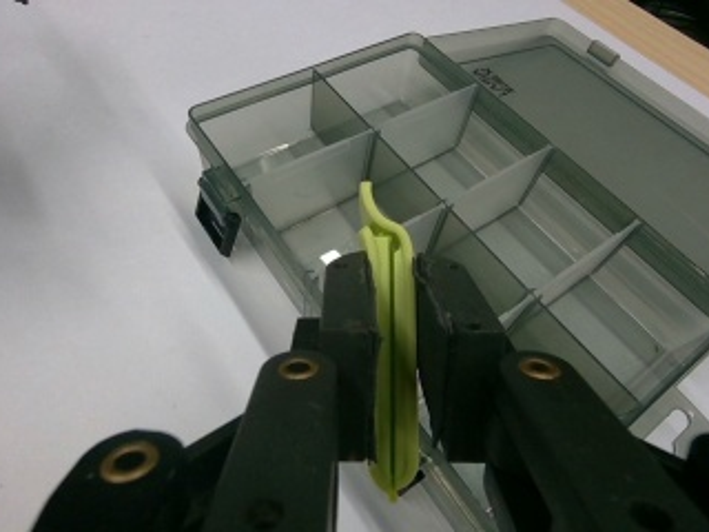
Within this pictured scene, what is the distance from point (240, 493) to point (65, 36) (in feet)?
1.093

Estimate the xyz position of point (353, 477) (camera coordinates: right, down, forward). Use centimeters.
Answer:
(0.0, 7.5, 17.1)

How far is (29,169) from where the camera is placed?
0.761ft

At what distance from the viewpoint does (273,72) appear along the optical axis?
0.288 metres

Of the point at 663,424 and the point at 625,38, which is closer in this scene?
the point at 663,424

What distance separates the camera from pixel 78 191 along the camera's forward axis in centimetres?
22.7

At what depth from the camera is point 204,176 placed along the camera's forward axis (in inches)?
7.69

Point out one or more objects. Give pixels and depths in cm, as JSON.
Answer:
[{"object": "thin lime-green strip", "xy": [391, 322], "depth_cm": 8.9}]

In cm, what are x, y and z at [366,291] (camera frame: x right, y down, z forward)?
(0.2, 0.4, 8.2)

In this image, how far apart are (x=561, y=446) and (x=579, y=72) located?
0.318 metres

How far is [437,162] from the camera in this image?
0.848 feet

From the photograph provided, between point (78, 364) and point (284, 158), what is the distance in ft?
0.442

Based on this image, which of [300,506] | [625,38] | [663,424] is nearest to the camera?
[300,506]

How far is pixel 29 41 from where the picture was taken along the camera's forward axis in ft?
0.931

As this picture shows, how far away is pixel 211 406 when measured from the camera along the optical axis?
180 millimetres

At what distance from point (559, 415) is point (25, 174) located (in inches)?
10.19

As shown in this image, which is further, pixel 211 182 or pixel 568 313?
pixel 568 313

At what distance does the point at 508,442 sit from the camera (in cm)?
6.7
